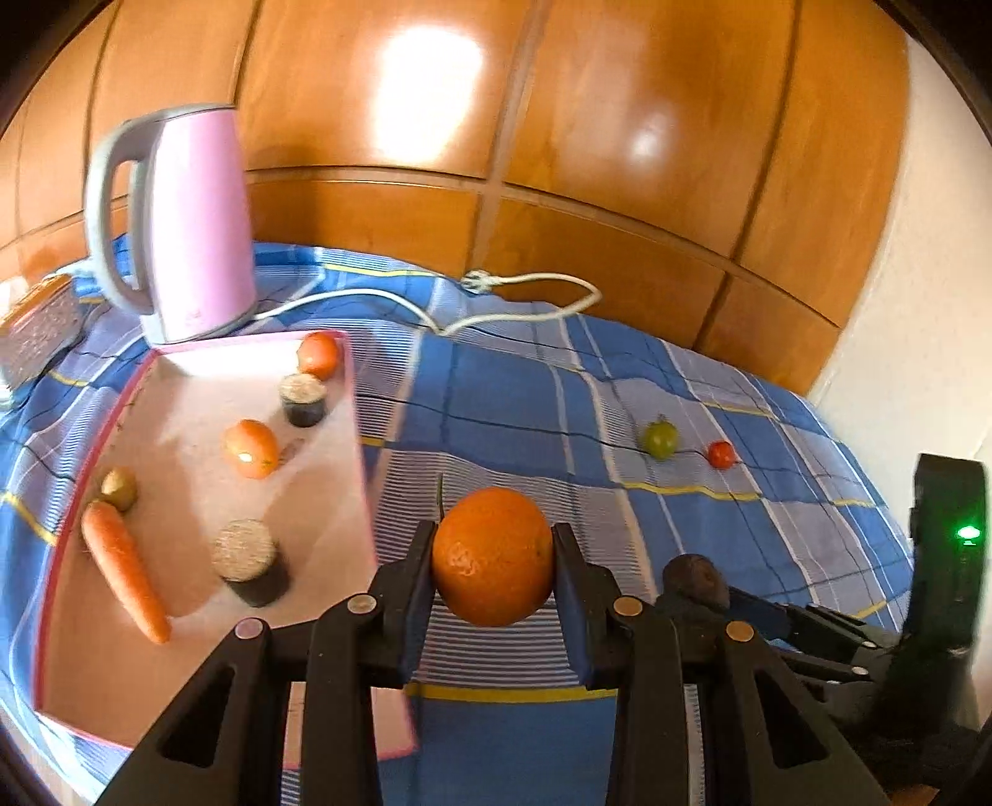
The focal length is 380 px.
Which way in the image should the green fruit seen at x=659, y=438 be dragged so it ends up nearer the pink kettle, right or left?
left

After applying np.flipud to the image, which would appear higher, the pink kettle or the orange seen at x=494, y=552?
the orange

Seen from the reverse side of a transparent slide of this photo, which side of the pink kettle is the orange seen at x=494, y=552 on: left or right?
left

Trimming the image upward from its lower edge, which of the pink kettle or the green fruit seen at x=659, y=438 is the first to be trimmed off?
the green fruit

If the image were flipped so that left becomes right, which side of the green fruit seen at x=659, y=438 would the orange seen at x=494, y=552 be on, left or right?
right

If the photo were rotated 180 degrees, which side would the pink-rimmed tray seen at x=180, y=451 end up on, left or right?
right

